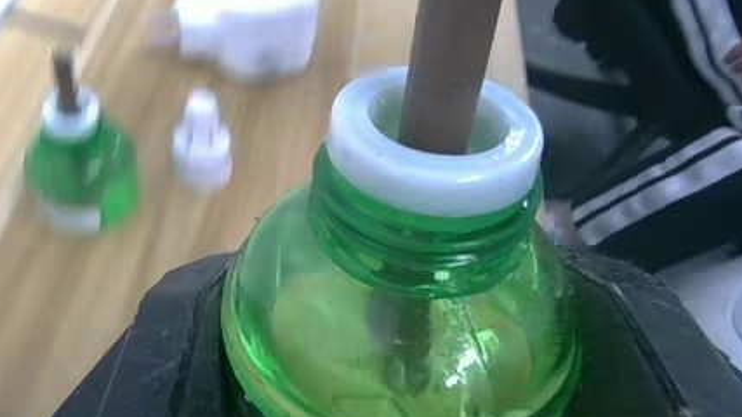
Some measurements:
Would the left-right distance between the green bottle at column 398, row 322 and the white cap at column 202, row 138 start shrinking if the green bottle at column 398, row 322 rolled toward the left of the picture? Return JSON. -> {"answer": "yes"}
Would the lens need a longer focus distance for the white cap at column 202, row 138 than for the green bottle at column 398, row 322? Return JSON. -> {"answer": "yes"}
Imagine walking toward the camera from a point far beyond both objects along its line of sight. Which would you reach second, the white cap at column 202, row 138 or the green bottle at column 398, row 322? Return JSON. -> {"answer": "the green bottle"}
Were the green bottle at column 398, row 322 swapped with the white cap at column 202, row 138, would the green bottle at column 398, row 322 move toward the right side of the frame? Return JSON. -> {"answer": "no"}
